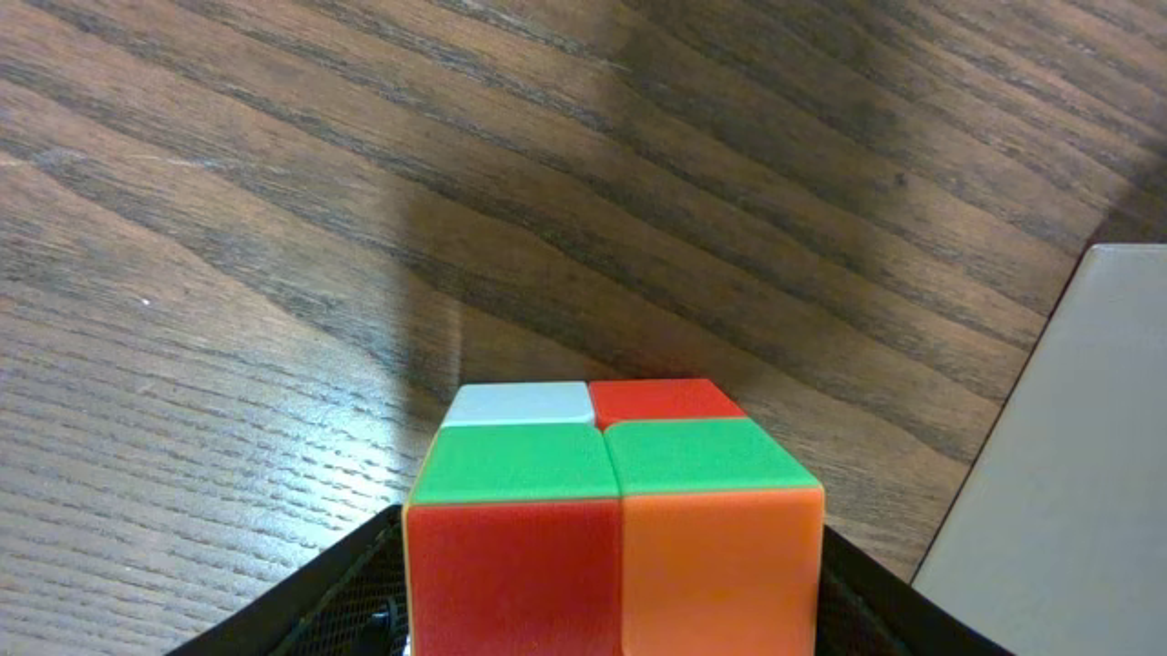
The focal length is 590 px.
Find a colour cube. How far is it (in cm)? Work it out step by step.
Location: (622, 540)
Edge pixels: (405, 517), (821, 517)
Apparent span = 821 − 405 = 416 px
Actual span ≈ 5.1 cm
Depth = focal length × actual span ÷ apparent span = 590 × 5.1 ÷ 416 = 7.2 cm
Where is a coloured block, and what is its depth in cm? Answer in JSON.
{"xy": [686, 398], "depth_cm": 10.7}
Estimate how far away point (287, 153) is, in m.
0.104
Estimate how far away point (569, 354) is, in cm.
11.5
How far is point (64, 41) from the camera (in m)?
0.098
